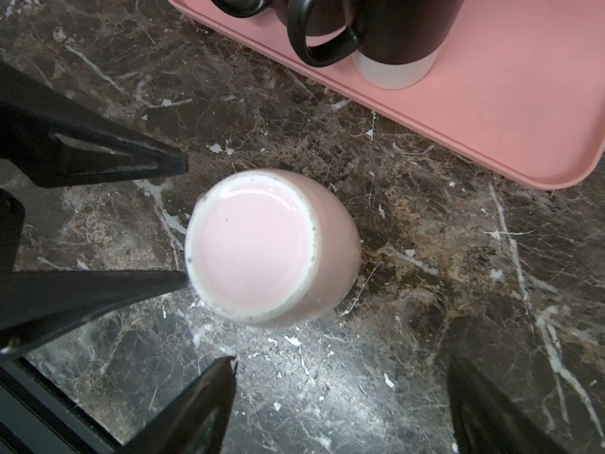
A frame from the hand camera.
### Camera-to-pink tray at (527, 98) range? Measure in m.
I'd say 0.192 m.

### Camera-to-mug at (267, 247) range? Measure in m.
I'd say 0.094 m.

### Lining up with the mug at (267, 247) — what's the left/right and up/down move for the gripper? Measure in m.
Needs 0.025 m left and 0.038 m up to point at the mug at (267, 247).

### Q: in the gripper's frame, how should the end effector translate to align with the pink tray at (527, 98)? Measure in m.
Translate 0.144 m right and 0.081 m up.

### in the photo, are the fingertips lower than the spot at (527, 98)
Yes.

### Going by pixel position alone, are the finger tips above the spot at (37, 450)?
Yes.

